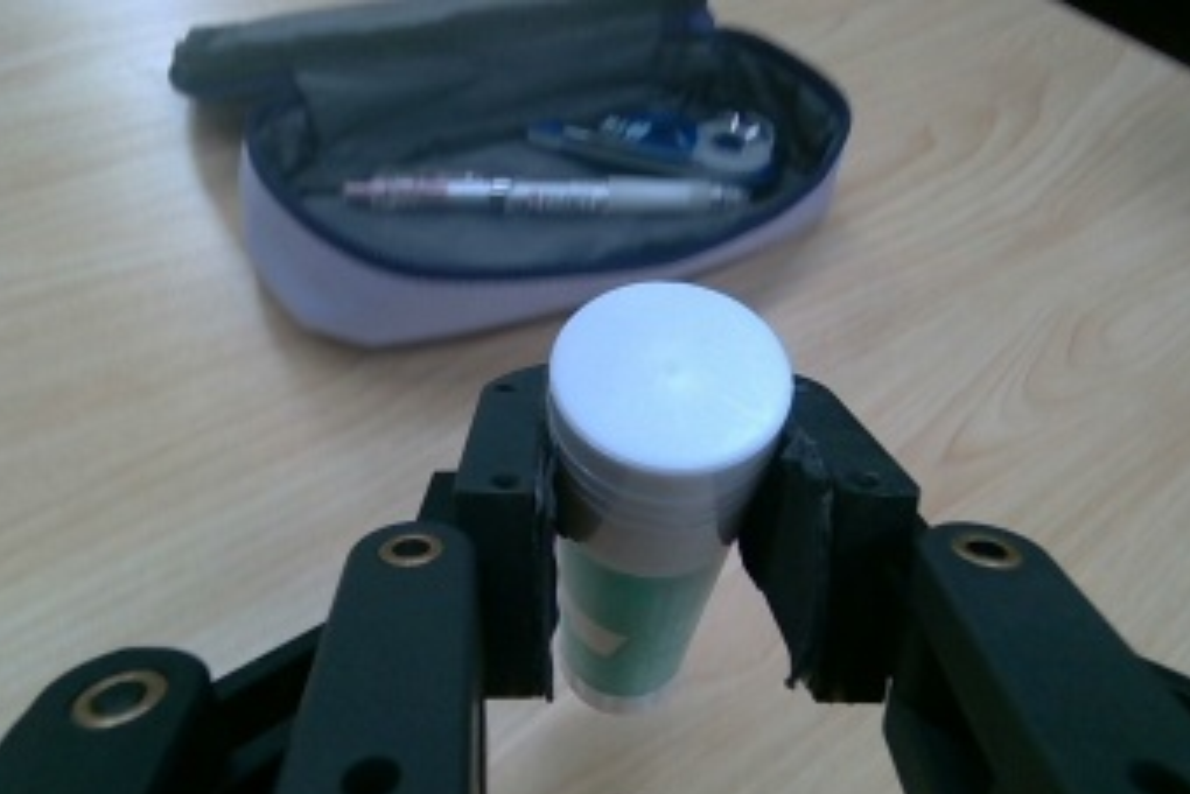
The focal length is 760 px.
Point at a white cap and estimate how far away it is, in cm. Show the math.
Pixel: (666, 372)
Edge pixels: (551, 398), (789, 398)
Size in the image = 789 - 551 = 238 px
Actual size ~ 2.8 cm
Depth = focal length * actual size / size in the image = 760 * 2.8 / 238 = 8.9 cm
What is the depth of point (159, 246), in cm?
26.0
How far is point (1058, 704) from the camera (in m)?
0.055
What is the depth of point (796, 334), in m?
0.269
